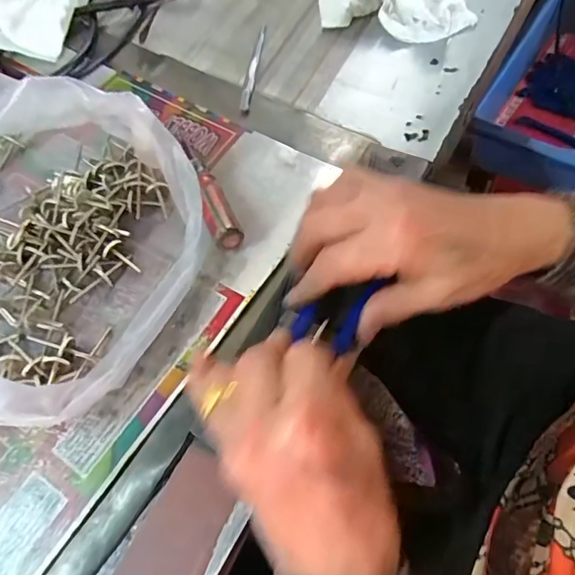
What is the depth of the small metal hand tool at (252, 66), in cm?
38.1
